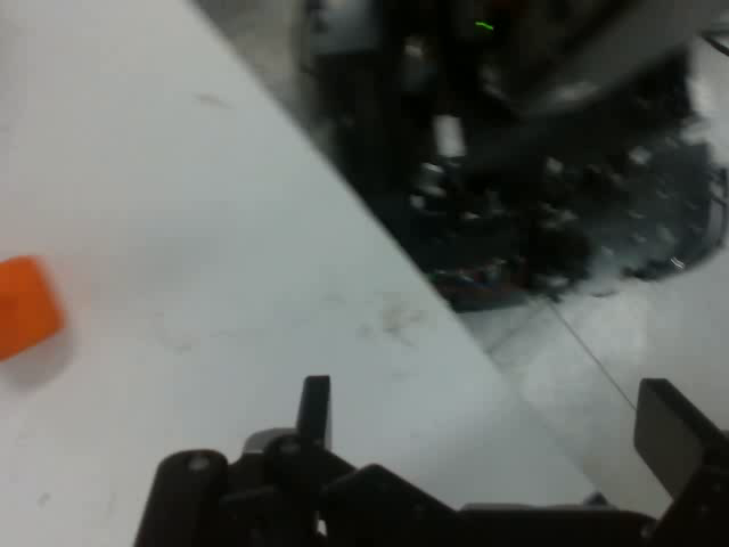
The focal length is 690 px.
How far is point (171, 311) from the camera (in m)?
0.43
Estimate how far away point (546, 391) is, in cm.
135.0
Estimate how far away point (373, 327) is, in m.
0.45
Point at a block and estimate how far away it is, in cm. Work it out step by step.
Position in the image: (25, 305)
Edges: (32, 256), (32, 347)
Apparent size = 347 - 256 = 91 px
True size: about 5.2 cm
Depth = focal length * true size / apparent size = 690 * 5.2 / 91 = 39.4 cm
